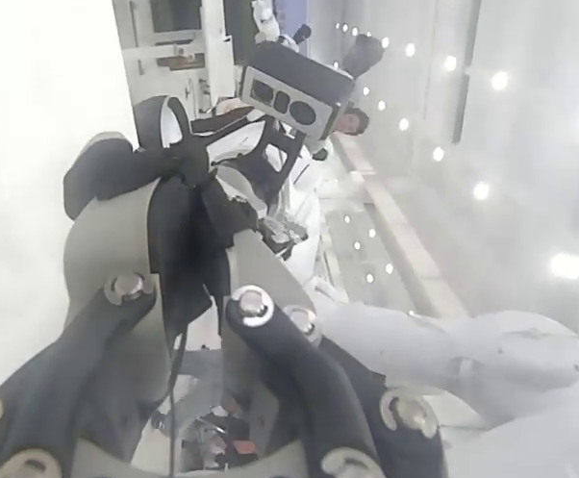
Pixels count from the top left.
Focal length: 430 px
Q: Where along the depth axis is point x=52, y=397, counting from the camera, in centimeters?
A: 6.8 cm
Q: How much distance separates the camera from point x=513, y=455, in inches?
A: 17.6 in
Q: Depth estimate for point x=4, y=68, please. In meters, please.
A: 0.333 m
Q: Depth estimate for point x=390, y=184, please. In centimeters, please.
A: 676.9 cm
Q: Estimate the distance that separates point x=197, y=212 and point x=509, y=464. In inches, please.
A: 16.8 in
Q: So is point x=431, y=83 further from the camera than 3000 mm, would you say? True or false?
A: true
